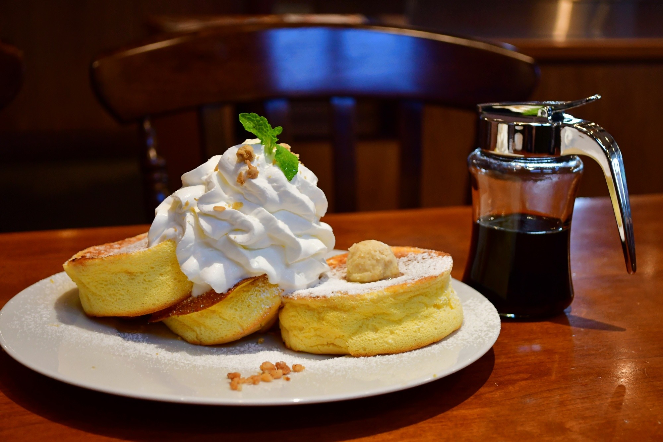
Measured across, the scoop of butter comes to 28 mm.
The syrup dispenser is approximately 95 mm in width.
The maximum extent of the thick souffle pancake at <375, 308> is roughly 95 mm.
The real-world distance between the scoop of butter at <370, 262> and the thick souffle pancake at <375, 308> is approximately 36 mm.
